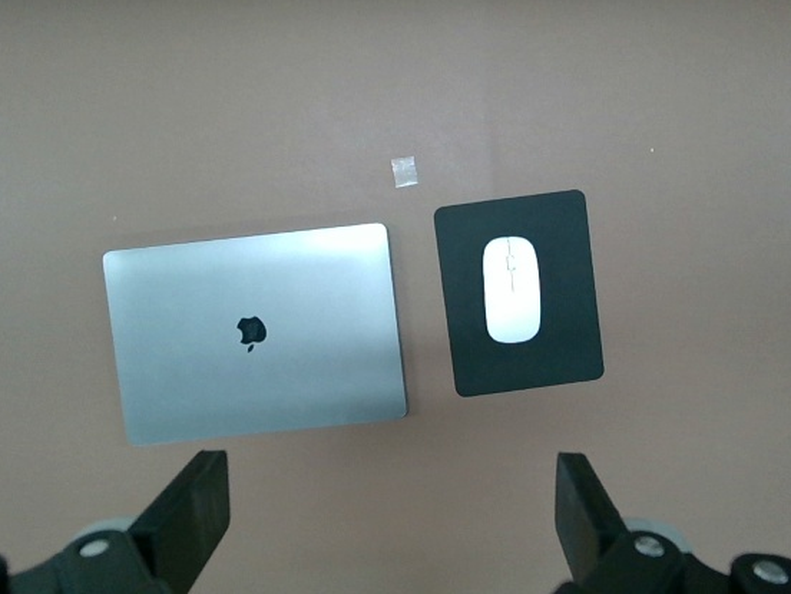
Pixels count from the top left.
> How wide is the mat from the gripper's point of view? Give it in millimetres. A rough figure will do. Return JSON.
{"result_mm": 163}
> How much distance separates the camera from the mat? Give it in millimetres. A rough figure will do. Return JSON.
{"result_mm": 605}
